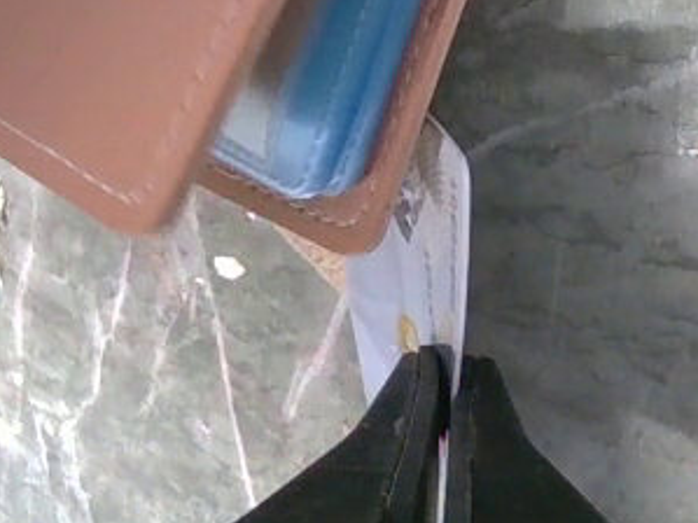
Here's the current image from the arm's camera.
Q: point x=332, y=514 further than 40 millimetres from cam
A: Yes.
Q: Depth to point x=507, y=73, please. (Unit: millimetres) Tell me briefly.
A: Estimated at 139 millimetres.
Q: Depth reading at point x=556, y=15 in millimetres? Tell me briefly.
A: 130 millimetres, roughly.
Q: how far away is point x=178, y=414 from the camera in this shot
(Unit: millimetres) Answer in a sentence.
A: That's 235 millimetres.
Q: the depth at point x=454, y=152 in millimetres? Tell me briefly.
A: Around 134 millimetres.
